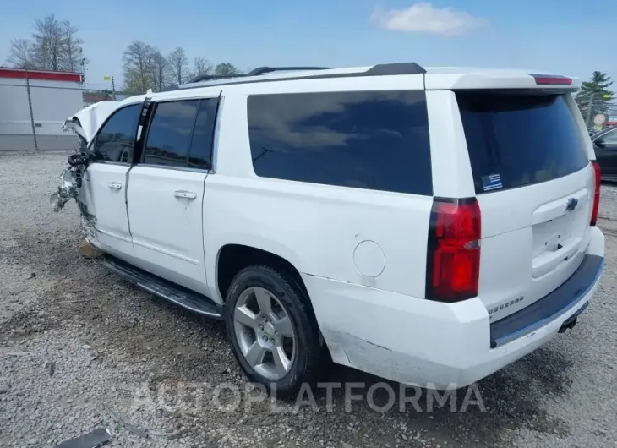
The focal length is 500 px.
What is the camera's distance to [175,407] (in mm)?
3010

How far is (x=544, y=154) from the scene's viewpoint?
272 centimetres

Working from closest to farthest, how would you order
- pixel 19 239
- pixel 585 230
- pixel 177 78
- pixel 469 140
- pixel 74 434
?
pixel 469 140 → pixel 74 434 → pixel 585 230 → pixel 19 239 → pixel 177 78

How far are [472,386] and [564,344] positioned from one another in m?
1.06

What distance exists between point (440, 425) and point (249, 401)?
45.5 inches

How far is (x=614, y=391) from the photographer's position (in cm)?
316

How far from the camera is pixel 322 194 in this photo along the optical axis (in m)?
2.59

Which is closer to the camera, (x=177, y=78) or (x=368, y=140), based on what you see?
(x=368, y=140)

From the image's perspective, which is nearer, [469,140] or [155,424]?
[469,140]

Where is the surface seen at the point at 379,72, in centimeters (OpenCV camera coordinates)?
(35, -76, 248)

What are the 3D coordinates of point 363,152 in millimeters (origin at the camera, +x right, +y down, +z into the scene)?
(279, -360, 2502)

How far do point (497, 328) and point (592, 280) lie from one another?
1109mm

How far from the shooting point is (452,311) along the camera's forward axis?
221 cm

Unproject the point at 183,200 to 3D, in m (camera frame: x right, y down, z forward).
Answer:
(-0.87, -0.16, 3.47)

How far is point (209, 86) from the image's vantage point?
3537 millimetres

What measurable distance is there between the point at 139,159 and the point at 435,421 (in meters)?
2.99

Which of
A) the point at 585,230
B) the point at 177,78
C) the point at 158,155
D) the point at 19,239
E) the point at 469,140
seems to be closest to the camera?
the point at 469,140

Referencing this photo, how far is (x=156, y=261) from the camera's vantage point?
3957mm

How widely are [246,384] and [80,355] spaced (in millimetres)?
1278

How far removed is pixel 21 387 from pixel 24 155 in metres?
16.3

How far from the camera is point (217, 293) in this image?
3.46 meters

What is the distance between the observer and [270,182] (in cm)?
290

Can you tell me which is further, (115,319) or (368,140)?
(115,319)
